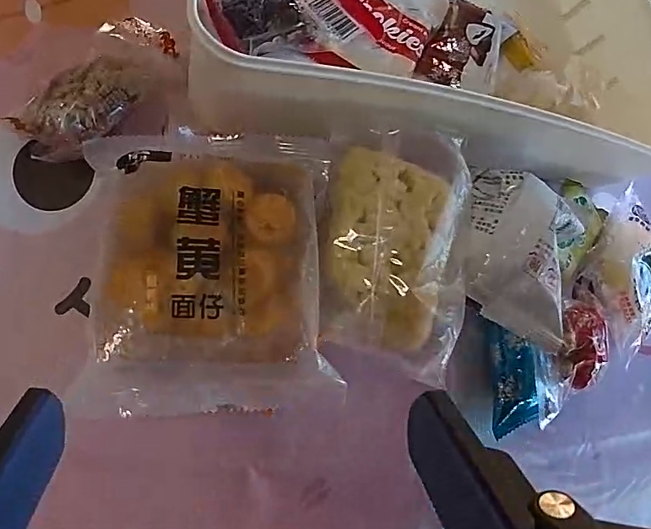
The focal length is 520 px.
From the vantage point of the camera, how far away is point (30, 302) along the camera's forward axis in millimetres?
215

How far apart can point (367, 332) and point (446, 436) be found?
0.119 m

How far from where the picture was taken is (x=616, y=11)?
32.6 centimetres

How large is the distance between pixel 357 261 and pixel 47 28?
210 mm

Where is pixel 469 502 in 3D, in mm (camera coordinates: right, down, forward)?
(28, 43, 86)

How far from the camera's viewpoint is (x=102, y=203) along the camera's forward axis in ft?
0.768

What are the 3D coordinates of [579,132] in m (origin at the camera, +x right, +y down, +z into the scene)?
(0.133, -0.065, 0.239)

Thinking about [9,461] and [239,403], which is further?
[239,403]

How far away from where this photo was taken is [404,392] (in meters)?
0.272

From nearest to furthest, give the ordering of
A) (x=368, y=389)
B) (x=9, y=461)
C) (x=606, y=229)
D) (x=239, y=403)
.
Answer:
(x=9, y=461), (x=239, y=403), (x=368, y=389), (x=606, y=229)

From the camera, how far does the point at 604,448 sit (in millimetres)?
321

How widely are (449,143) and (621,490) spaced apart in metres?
0.297

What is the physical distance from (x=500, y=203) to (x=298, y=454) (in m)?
0.158

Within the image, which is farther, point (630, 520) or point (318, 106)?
point (630, 520)

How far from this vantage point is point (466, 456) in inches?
3.59

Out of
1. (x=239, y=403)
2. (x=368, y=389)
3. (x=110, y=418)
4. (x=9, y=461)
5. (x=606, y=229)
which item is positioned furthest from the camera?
(x=606, y=229)

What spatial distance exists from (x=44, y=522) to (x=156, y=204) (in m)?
0.161

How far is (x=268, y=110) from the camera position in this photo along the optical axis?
0.221 meters

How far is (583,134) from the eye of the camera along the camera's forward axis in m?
0.242

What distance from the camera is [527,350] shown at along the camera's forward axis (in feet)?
0.890

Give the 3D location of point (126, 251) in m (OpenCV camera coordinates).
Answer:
(-0.077, -0.005, 0.191)

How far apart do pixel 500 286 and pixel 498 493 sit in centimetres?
16.8

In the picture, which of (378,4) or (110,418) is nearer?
(110,418)
